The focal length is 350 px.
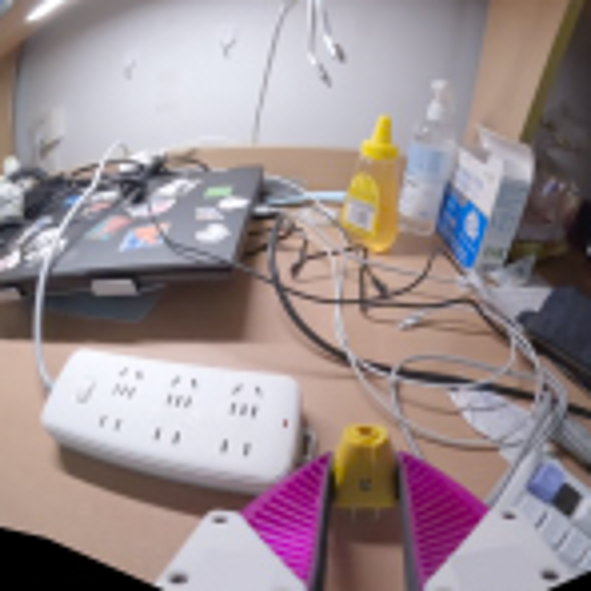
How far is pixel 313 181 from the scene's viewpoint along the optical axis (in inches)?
19.35

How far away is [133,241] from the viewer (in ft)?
0.949

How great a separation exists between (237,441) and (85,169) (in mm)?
466

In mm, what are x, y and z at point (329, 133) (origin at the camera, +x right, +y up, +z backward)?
(54, 308, -613)

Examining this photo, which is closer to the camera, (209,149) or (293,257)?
(293,257)

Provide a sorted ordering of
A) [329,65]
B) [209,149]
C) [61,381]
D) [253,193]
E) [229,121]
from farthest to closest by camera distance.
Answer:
[229,121] > [329,65] > [209,149] > [253,193] > [61,381]

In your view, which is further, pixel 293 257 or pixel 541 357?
pixel 293 257

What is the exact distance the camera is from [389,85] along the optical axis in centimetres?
54.4

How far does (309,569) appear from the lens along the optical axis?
68 millimetres

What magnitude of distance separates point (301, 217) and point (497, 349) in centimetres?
28.1

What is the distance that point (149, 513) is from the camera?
16.1 centimetres

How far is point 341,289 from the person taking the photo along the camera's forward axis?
0.329 metres

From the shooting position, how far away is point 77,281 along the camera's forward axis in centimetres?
25.8

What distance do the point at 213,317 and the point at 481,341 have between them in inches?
9.24

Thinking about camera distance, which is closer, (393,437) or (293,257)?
(393,437)

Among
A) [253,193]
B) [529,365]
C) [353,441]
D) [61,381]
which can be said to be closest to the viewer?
[353,441]

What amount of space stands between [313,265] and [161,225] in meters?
0.160

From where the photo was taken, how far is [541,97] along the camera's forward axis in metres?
0.251

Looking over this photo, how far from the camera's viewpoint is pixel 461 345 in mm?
270

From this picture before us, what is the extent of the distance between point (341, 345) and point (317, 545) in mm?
197

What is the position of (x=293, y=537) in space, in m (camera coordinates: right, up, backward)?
(-0.004, -0.069, -0.083)

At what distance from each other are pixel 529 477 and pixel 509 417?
7.4 cm

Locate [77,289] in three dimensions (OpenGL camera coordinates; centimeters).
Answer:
(-19.4, 0.9, -26.2)
